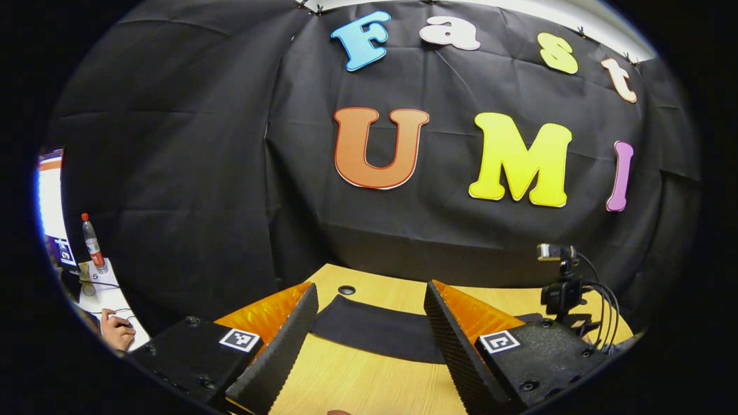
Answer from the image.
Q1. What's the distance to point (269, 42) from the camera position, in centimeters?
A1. About 55.2 cm.

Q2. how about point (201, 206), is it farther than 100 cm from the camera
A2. No.

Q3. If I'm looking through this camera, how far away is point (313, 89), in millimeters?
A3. About 658 mm.

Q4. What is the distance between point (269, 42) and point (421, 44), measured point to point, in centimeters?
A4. About 56.7 cm.

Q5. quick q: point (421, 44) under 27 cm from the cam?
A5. No.

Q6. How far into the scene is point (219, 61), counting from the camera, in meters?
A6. About 0.452 m.

